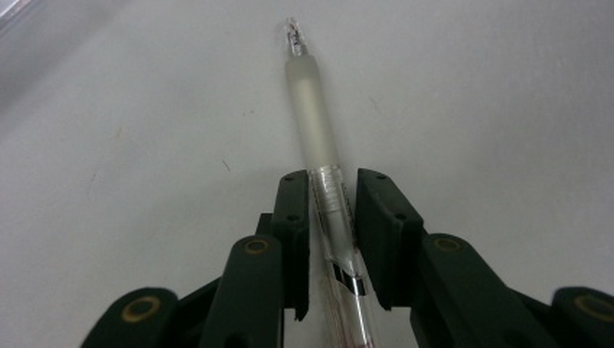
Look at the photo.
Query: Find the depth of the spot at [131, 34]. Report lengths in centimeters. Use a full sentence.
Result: Relative to the camera, the spot at [131, 34] sits at a depth of 11.3 cm.
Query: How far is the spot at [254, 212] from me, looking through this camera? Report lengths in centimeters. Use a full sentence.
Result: The distance from the camera to the spot at [254, 212] is 11.0 cm.
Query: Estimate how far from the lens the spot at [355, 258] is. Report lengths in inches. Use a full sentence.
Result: The distance from the camera to the spot at [355, 258] is 3.6 in.
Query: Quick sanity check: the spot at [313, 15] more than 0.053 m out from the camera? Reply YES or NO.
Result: YES
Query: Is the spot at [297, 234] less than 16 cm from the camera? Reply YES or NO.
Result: YES
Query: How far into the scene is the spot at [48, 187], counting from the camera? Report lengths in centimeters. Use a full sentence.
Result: The depth of the spot at [48, 187] is 10.7 cm.
